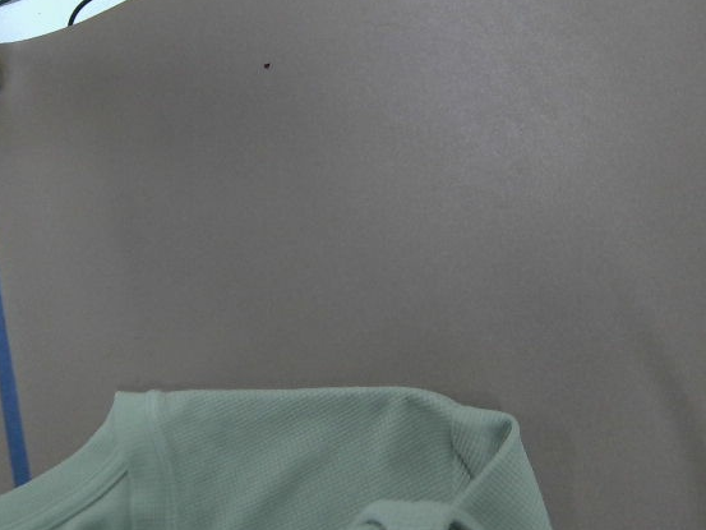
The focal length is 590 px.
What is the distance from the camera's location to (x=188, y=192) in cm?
31.5

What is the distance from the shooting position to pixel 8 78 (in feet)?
1.17

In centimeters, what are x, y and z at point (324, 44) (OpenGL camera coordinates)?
(-1.5, 11.7, -31.4)

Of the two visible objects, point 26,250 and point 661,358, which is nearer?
point 661,358

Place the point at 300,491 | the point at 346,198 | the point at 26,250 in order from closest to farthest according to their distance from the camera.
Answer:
the point at 300,491 → the point at 346,198 → the point at 26,250

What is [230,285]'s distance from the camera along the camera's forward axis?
299 millimetres

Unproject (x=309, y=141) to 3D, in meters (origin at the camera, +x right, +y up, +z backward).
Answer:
(-0.022, 0.064, -0.305)

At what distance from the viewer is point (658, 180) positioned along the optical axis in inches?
10.30

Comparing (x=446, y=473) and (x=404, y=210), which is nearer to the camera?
(x=446, y=473)

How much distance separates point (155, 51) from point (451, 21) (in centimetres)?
16.7

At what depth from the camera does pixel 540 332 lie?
10.24 inches

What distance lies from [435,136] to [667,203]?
0.11m

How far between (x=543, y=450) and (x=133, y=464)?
19.2 centimetres

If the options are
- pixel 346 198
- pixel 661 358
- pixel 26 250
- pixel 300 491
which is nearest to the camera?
pixel 661 358

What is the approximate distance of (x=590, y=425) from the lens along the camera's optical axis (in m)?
0.25

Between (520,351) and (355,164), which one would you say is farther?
(355,164)

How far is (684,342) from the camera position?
0.25 m

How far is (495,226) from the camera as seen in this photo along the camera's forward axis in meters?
0.27

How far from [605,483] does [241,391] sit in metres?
0.17

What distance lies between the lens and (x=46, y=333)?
317 millimetres

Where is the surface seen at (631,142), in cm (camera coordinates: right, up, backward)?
(12.7, 5.6, -26.8)

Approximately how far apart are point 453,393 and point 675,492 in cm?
9.6

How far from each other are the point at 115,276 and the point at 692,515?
0.950 feet
